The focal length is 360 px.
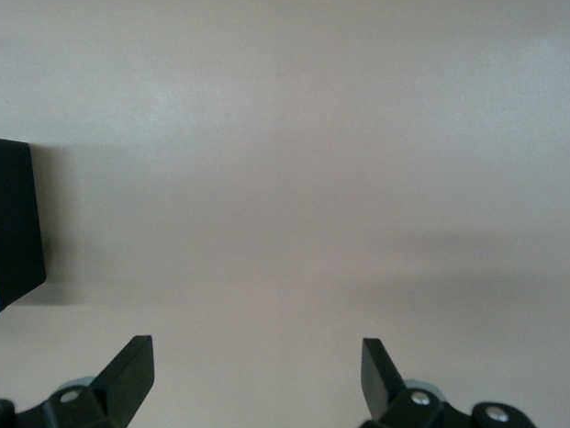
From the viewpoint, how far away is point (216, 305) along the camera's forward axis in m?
0.552

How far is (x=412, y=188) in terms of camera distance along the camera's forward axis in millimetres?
507

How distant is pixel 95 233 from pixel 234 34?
35.9cm

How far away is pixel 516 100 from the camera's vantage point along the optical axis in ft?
1.573

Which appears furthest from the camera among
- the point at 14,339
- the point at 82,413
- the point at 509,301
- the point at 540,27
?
the point at 14,339

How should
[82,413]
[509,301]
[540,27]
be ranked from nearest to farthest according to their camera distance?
[82,413], [540,27], [509,301]

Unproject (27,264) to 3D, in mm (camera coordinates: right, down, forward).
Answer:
(-378, 75, 514)

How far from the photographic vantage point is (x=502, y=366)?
1.786 ft

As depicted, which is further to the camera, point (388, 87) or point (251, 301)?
point (251, 301)

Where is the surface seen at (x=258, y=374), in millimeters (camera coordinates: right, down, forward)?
(-43, 259, 569)

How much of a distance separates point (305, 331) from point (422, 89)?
0.392 meters

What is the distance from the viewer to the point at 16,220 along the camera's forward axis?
494mm

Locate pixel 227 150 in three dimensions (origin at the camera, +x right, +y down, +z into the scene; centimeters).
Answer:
(-8.3, -9.2, 51.1)

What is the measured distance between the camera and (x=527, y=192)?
0.499m

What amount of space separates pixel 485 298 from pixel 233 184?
412 millimetres

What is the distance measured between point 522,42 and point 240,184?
0.425m

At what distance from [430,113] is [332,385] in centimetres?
43.8

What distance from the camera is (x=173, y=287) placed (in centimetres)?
55.1

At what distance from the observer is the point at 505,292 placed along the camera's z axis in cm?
52.5

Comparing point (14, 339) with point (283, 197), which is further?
point (14, 339)

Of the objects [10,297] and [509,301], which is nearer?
[10,297]

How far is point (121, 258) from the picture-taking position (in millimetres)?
548

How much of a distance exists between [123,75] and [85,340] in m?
0.421
